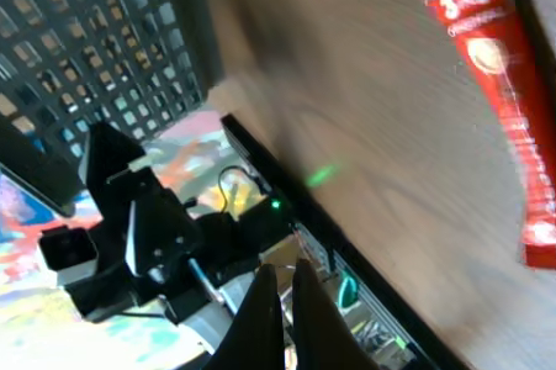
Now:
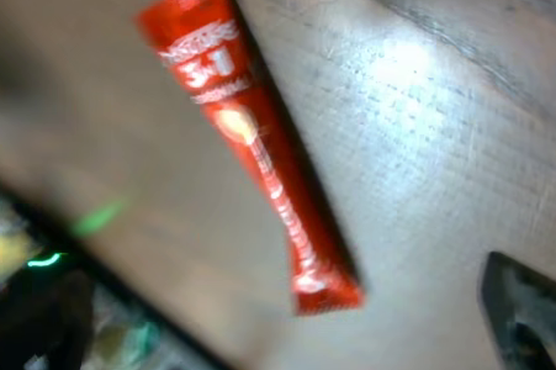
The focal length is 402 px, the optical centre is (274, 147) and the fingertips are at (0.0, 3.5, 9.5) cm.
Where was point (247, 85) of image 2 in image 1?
[502, 14]
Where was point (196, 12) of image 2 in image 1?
out of view
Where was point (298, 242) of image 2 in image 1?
[542, 180]
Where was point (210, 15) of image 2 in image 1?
out of view
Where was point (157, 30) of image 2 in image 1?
out of view
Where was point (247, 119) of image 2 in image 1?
[499, 46]
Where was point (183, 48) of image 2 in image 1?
out of view
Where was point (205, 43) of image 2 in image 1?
out of view
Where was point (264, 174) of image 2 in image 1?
[507, 103]
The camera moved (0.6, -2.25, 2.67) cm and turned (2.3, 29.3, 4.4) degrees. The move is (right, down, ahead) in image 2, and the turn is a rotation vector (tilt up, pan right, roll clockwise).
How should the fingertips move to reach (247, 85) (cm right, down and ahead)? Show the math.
Match in image 1: (502, 14)
Lens distortion: small
With the camera's turn undone = (502, 14) rotated by (-2.3, -29.3, -4.4) degrees = (266, 40)
Shift in y = 40 - 85 = -45 px
Pixels from centre = 40 - 147 = -107 px
Depth = (focal length * move down - pixels from centre * move ahead) / shift = (402 * (-2.25) - (-107) * 2.67) / (-45) = (-904.5 - (-285.69)) / (-45) = -618.81 / (-45) = 13.8 cm
Right of the camera = (x - centre x) * depth / focal length = (247 - 274) * 13.8 / 402 = -0.9 cm
Down from the camera = (y - centre y) * depth / focal length = (85 - 147) * 13.8 / 402 = -2.1 cm
From the fingertips = (right, down, depth) - fingertips = (-0.9, -2.1, 13.8) - (0.0, 3.5, 9.5) = (-0.9, -5.6, 4.3) cm
Would the fingertips close on that exact spot? no
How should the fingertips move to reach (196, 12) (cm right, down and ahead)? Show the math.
Match in image 1: out of view, so can't triangulate
Depth: about 13.4 cm
Right of the camera = (x - centre x) * depth / focal length = (196 - 274) * 13.4 / 402 = -2.6 cm
Down from the camera = (y - centre y) * depth / focal length = (12 - 147) * 13.4 / 402 = -4.5 cm
From the fingertips = (right, down, depth) - fingertips = (-2.6, -4.5, 13.4) - (0.0, 3.5, 9.5) = (-2.6, -8.0, 3.9) cm
Would the fingertips close on that exact spot? no
